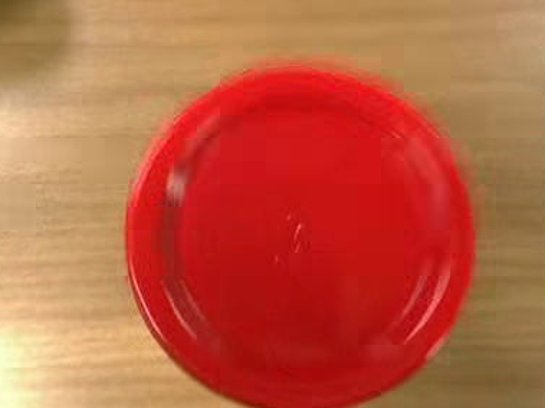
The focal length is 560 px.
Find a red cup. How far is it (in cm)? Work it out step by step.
Pixel: (299, 227)
Opposite edges: (127, 240), (473, 240)
Apparent size = 473 - 127 = 346 px
True size: about 6.1 cm
Distance = focal length * true size / apparent size = 560 * 6.1 / 346 = 9.9 cm
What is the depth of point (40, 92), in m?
0.215
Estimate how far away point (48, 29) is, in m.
0.217
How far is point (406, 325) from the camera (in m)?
0.097
